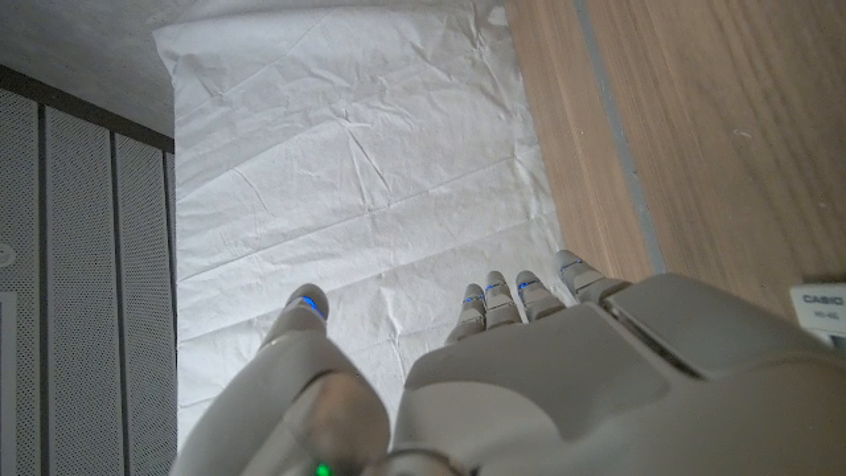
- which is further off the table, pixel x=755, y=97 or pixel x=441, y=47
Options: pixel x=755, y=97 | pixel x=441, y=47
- pixel x=441, y=47
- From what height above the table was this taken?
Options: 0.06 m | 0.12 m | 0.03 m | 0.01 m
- 0.12 m
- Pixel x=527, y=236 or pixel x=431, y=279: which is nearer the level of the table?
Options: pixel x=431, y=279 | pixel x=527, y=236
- pixel x=527, y=236
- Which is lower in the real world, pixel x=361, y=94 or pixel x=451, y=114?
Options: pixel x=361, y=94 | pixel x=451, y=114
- pixel x=451, y=114
